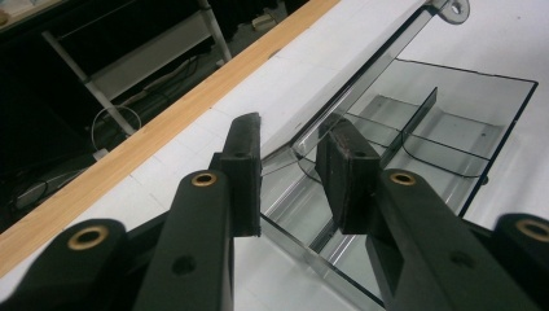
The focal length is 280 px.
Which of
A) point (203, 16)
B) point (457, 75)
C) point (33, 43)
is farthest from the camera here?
point (203, 16)

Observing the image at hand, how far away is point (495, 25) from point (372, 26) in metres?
0.136

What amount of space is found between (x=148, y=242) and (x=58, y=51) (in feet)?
4.991

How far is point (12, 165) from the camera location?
141.6 cm

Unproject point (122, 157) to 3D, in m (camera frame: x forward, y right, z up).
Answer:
(0.362, -0.198, -0.001)

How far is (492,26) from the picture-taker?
0.311 meters

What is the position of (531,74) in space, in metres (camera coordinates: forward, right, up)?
(0.250, 0.230, 0.073)

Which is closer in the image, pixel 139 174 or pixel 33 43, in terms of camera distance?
pixel 139 174

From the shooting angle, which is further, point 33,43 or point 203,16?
point 203,16

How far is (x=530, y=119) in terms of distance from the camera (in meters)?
0.220

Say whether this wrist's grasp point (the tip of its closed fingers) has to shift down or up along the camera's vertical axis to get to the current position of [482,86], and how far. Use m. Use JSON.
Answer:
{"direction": "up", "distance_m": 0.048}

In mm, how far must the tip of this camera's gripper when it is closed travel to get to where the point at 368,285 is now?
118

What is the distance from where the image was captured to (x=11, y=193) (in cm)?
146.2

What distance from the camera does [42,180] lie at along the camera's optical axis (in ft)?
5.044

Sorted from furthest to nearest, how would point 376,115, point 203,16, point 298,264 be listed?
point 203,16
point 376,115
point 298,264

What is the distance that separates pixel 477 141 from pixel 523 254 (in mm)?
197

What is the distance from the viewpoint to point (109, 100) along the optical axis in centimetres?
143.1

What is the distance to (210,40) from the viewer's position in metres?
2.077

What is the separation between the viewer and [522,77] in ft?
0.826

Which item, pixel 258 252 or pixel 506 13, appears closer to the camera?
pixel 258 252

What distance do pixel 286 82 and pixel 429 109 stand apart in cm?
16.4

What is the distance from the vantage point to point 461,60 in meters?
0.288

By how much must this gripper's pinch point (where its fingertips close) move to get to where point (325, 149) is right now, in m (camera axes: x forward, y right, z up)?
(-0.003, 0.014, -0.002)

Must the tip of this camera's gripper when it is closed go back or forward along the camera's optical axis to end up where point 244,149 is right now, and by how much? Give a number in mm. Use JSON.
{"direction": "back", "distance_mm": 22}

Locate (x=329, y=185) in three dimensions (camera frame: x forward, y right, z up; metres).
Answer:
(0.102, 0.020, -0.011)

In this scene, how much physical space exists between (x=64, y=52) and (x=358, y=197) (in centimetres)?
154.4

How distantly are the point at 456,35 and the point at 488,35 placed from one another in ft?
0.099
